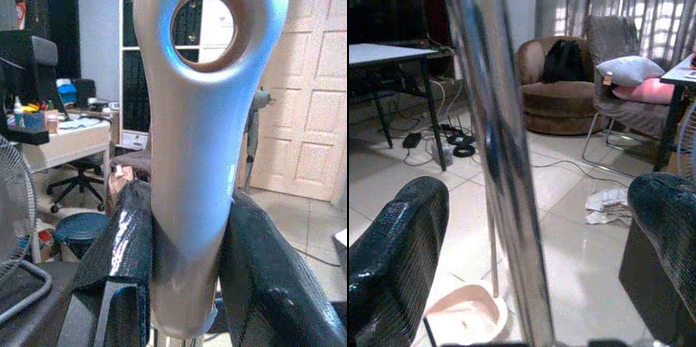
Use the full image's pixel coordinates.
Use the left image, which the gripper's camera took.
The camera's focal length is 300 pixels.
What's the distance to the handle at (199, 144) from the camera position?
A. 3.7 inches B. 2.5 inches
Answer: B. 2.5 inches
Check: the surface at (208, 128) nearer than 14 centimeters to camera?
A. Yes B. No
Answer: A. Yes
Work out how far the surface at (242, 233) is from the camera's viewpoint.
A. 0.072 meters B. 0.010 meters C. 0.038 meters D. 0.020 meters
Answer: A. 0.072 meters
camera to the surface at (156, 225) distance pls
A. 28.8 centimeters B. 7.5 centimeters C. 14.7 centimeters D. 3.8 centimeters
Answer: B. 7.5 centimeters
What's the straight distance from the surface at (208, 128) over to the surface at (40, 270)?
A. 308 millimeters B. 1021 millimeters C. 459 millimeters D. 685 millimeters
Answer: B. 1021 millimeters
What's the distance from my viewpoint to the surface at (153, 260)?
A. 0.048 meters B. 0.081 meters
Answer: B. 0.081 meters
